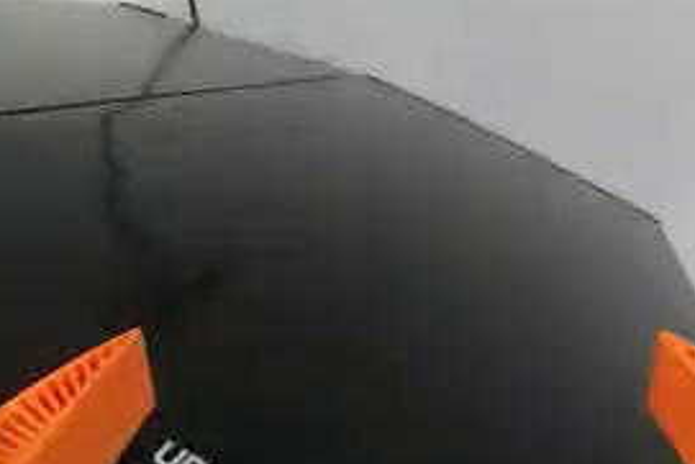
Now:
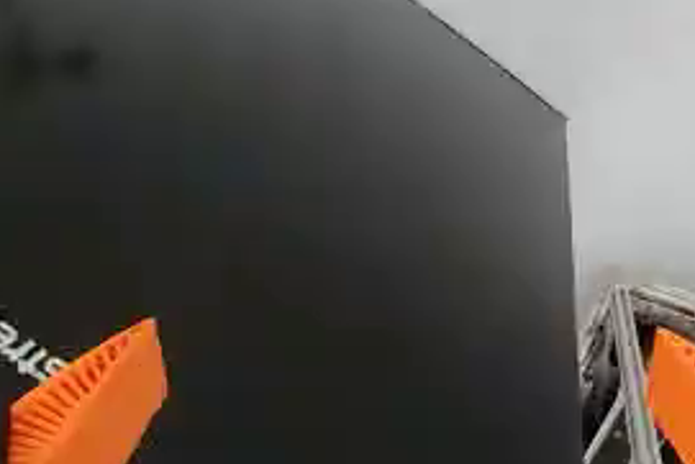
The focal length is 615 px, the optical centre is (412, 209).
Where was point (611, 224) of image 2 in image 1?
hidden
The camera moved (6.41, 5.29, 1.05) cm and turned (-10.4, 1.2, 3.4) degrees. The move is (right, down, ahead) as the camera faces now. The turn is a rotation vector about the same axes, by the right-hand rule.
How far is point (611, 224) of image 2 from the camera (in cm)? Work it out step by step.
In image 1: hidden, so can't triangulate
Depth ≈ 91.2 cm
